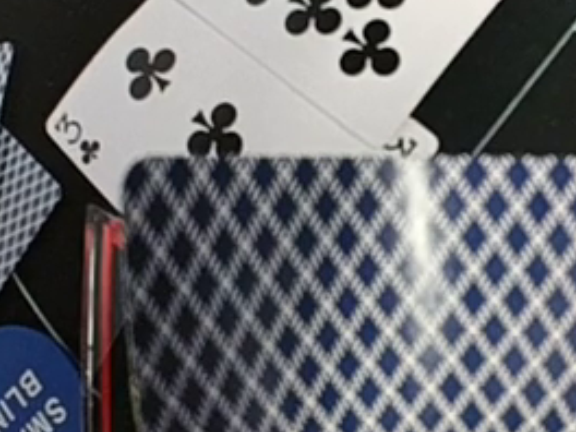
nearest pick (the surface at (282, 164), the surface at (182, 66)): surface at (282, 164)
camera-to-surface at (369, 3) distance (millimeters): 165
the surface at (485, 354) z-depth (millimeters): 56
camera-nearest of the surface at (358, 123) and the surface at (134, 221): surface at (134, 221)
distance camera to the surface at (25, 132) (millimeters): 192
range the surface at (182, 66) to the surface at (282, 164) (millimeters): 127
